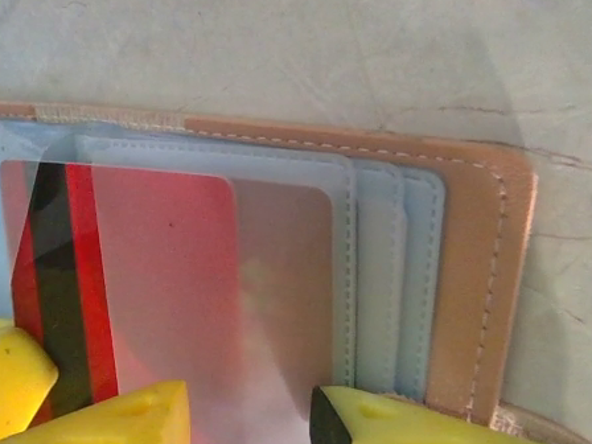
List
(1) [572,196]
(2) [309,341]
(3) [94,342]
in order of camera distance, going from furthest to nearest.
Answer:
(3) [94,342] > (2) [309,341] > (1) [572,196]

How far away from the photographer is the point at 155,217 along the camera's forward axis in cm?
9.6

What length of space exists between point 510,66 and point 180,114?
0.188ft

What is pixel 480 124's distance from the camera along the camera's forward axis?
0.238ft

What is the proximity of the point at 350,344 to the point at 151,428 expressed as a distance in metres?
0.035

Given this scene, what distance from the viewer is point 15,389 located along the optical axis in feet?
0.355

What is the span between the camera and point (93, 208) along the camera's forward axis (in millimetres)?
103

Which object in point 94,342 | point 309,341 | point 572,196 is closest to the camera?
point 572,196

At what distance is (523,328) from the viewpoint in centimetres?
8.0

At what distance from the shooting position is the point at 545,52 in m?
0.066

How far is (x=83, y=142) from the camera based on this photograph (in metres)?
0.102

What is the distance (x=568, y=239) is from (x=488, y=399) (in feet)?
0.093

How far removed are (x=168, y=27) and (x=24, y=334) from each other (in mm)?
81

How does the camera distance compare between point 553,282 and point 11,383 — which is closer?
point 553,282

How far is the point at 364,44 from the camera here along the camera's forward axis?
0.076m

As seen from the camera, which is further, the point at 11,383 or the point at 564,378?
the point at 11,383

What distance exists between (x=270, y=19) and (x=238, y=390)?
0.069 meters

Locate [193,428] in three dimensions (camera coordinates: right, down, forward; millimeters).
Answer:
(-22, 45, 112)

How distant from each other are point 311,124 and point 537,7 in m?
0.035

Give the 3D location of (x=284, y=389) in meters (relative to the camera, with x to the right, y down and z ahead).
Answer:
(-0.002, 0.031, 0.097)

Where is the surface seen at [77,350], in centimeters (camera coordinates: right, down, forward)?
(-5.3, 3.1, 12.1)

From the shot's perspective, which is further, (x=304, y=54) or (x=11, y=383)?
(x=11, y=383)

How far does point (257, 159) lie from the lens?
0.083 meters
